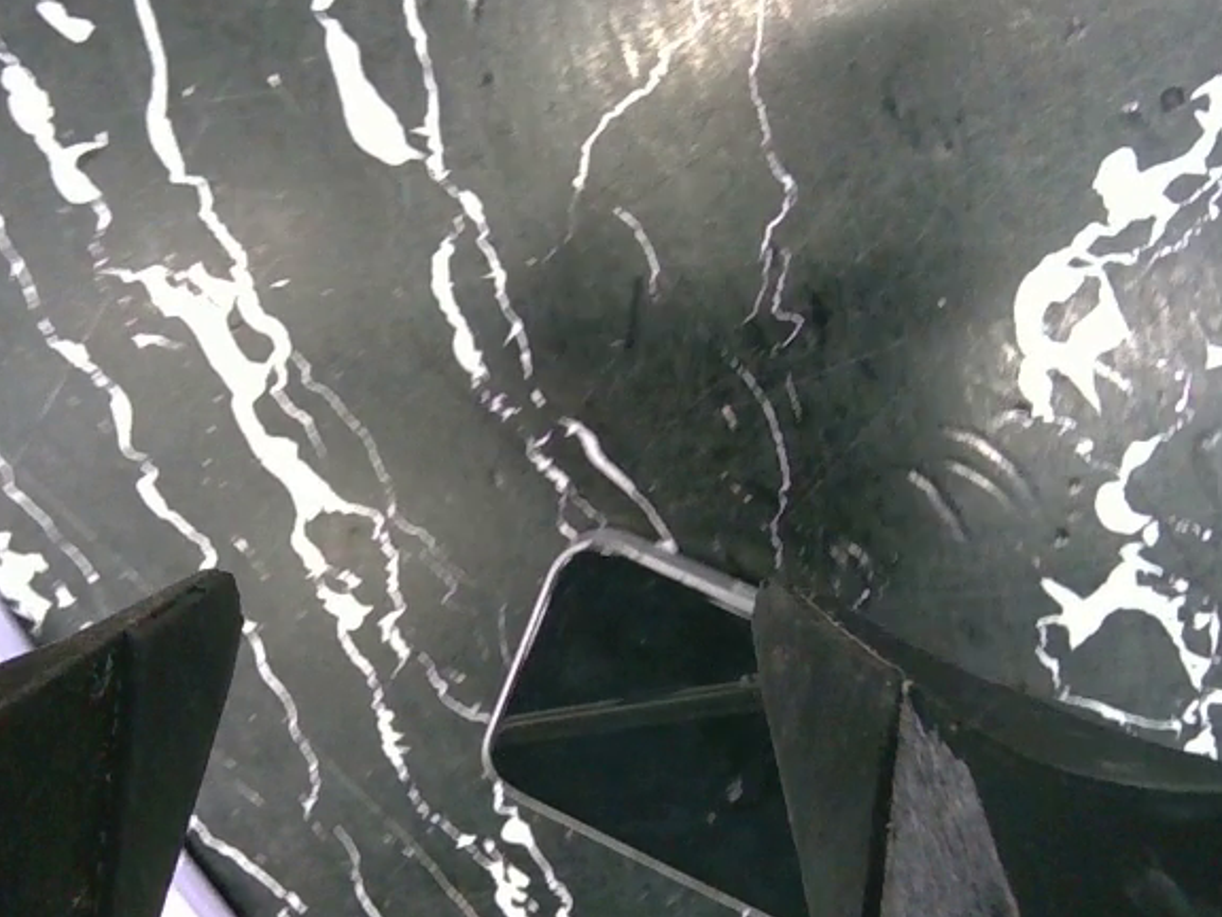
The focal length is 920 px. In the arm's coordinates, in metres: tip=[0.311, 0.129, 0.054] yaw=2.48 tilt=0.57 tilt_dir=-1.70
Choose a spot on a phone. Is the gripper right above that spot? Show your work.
Phone: pixel (629, 750)
Spot straight below the gripper: (562, 499)
Gap right in the image: about 0.016 m
Gap up in the image: about -0.055 m
Image right, in the arm's axes = (cos(yaw), sin(yaw)) = (cos(2.48), sin(2.48)) = (-0.789, 0.614)
Image up, in the arm's axes = (-sin(yaw), cos(yaw)) = (-0.614, -0.789)
Move = gap right * image right + gap up * image up = 0.016 * (-0.789, 0.614) + (-0.055) * (-0.614, -0.789) = (0.021, 0.053) m
New position = tip + move = (0.311, 0.129) + (0.021, 0.053) = (0.332, 0.182) m
Distance to move = sqrt(0.021^2 + 0.053^2) = 0.057 m
Lined up (within 0.02 m)? 0.057 >= 0.02, so no
